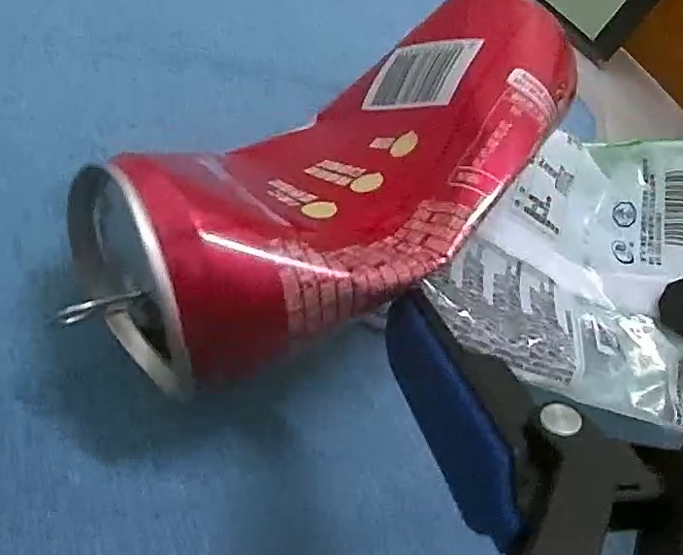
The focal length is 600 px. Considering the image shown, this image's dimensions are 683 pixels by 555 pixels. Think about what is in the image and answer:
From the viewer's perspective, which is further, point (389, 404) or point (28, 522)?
point (389, 404)

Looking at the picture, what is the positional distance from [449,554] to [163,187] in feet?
0.417

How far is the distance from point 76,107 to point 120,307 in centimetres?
8.4

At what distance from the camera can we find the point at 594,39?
6.377 feet

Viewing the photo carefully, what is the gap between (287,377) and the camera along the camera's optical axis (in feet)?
0.503

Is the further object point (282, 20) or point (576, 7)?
point (576, 7)

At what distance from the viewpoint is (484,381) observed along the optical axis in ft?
0.306

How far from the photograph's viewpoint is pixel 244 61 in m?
0.202

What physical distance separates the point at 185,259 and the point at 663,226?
19.3 centimetres

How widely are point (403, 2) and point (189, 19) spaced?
132mm

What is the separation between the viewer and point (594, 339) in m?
0.190

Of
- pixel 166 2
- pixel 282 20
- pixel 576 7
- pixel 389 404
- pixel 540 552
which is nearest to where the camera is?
pixel 540 552

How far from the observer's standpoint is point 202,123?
7.01 inches

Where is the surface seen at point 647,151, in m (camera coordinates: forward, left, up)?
(0.226, -0.132, 0.044)

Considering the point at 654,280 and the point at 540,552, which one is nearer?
the point at 540,552

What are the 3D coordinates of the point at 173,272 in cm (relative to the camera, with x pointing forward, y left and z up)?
(9.3, 2.7, 0.1)

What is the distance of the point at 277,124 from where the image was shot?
19.5 cm

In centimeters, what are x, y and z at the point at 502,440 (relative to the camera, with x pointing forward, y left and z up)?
(8.2, -2.4, -2.4)

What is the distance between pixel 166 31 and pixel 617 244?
0.187 meters

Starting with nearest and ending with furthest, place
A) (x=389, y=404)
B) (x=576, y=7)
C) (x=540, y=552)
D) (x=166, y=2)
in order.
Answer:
(x=540, y=552) < (x=389, y=404) < (x=166, y=2) < (x=576, y=7)

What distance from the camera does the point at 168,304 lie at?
0.094 metres

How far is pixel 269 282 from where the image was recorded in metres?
0.100

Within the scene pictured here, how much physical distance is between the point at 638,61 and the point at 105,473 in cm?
292.9
